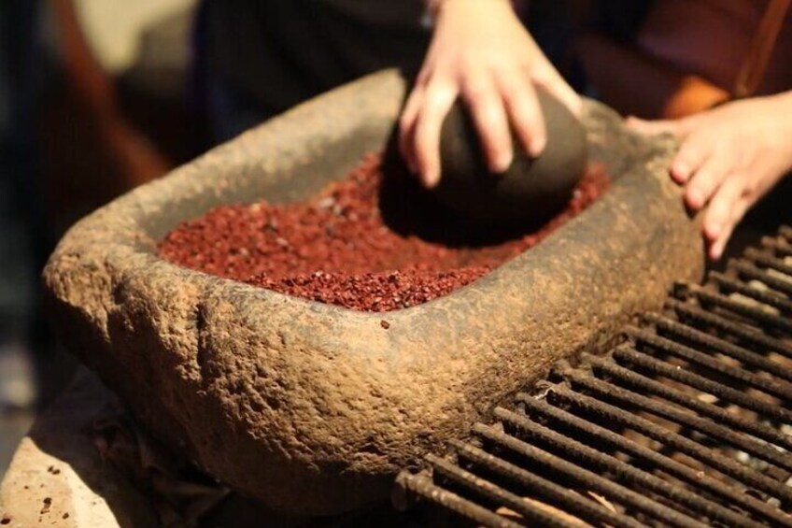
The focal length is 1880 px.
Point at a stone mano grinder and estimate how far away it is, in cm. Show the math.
Pixel: (521, 177)
Edge pixels: (435, 188), (586, 156)
Size in the image = √((586 − 435)² + (188 − 156)²) = 154 px
Actual size ≈ 11.9 cm
Depth = focal length × actual size ÷ size in the image = 1880 × 11.9 ÷ 154 = 145.3 cm
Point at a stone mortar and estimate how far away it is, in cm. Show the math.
Pixel: (338, 361)
Edge pixels: (77, 351), (702, 258)
Size in the image = √((702 − 77)² + (351 − 258)²) = 632 px
Actual size ≈ 43.4 cm
Depth = focal length × actual size ÷ size in the image = 1880 × 43.4 ÷ 632 = 129.1 cm
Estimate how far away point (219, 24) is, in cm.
186.5
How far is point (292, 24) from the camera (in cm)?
185.4
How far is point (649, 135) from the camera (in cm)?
151.6
